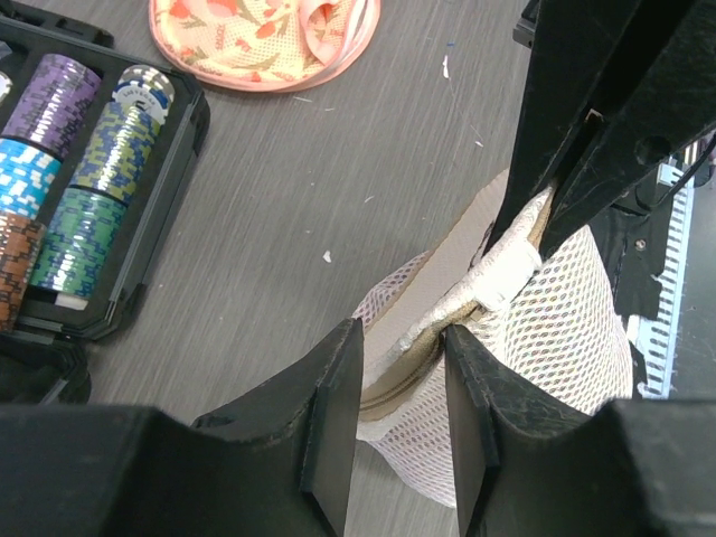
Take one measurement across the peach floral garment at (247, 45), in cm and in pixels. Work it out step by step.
True size ≈ 18.3 cm
Endpoints: (159, 45), (366, 45)
Size in pixels = 366 - 159 = 207 px
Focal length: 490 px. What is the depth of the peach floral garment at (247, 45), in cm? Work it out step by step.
Distance from the camera = focal length * true size / size in pixels = 490 * 18.3 / 207 = 43.3 cm
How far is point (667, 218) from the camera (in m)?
0.479
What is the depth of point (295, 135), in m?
0.434
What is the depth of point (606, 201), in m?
0.142
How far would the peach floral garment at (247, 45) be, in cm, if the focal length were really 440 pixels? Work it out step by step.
Distance from the camera = focal length * true size / size in pixels = 440 * 18.3 / 207 = 38.9 cm
